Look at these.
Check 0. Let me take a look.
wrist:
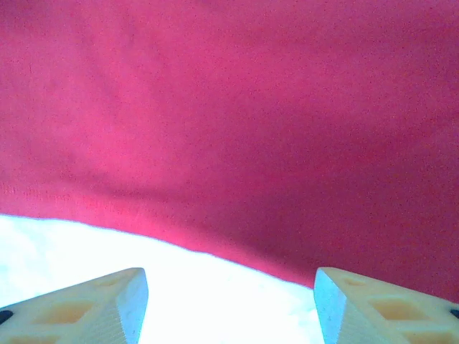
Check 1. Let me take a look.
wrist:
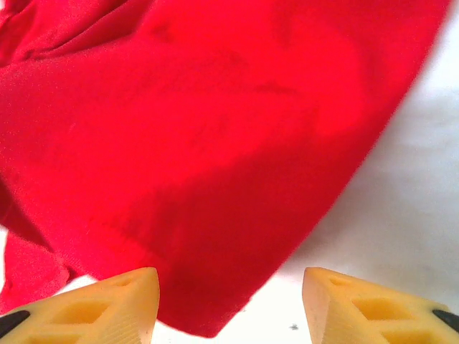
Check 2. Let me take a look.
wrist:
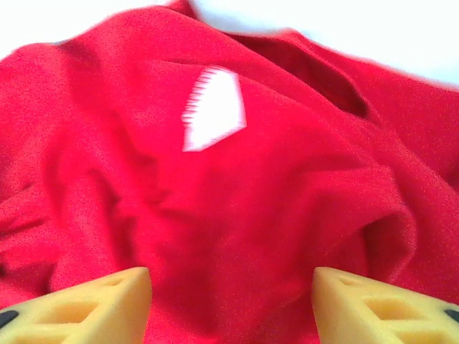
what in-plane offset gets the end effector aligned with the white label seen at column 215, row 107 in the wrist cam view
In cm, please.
0.7 centimeters left; 4.2 centimeters up

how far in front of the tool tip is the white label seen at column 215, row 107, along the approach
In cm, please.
7.0 centimeters

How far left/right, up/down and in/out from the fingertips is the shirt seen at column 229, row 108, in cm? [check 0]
0.0 centimeters left; 3.6 centimeters up; 9.7 centimeters forward

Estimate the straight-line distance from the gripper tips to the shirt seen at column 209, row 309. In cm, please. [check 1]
5.1 centimeters

